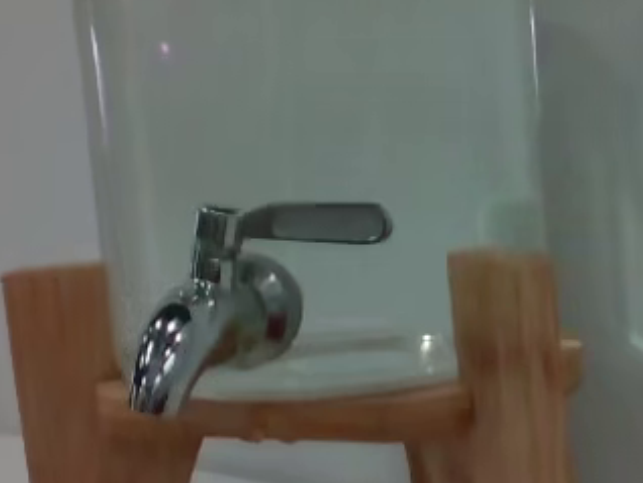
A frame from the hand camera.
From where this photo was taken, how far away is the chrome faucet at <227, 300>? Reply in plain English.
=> Looking through the camera, the chrome faucet at <227, 300> is about 34.4 cm away.
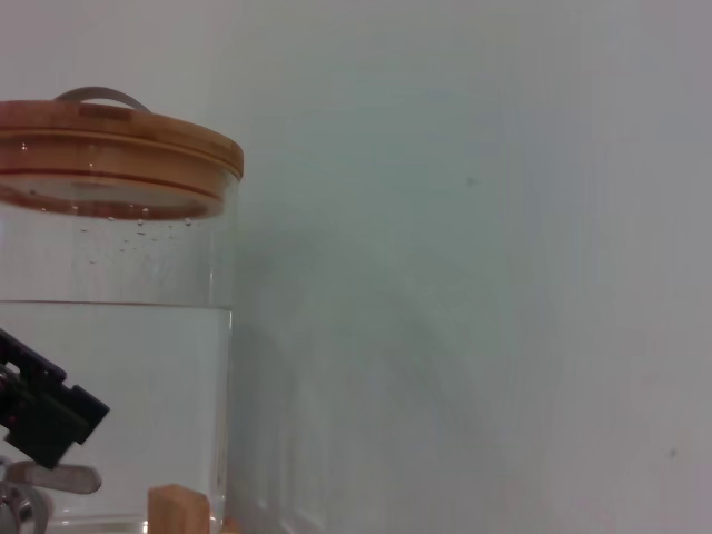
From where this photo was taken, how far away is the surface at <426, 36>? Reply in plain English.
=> Looking through the camera, the surface at <426, 36> is about 44.2 cm away.
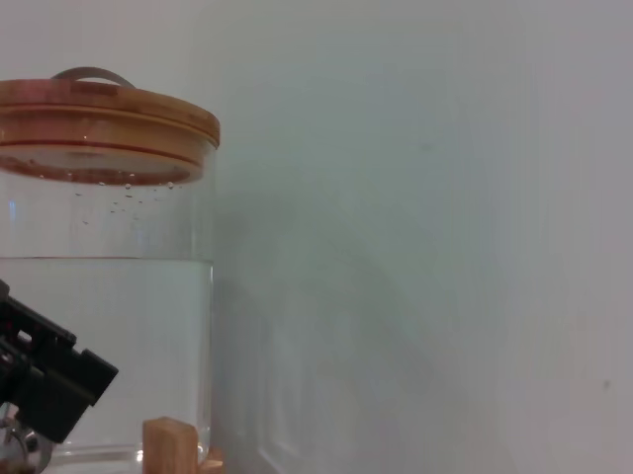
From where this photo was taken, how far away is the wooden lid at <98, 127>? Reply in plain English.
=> Looking through the camera, the wooden lid at <98, 127> is about 32.9 cm away.
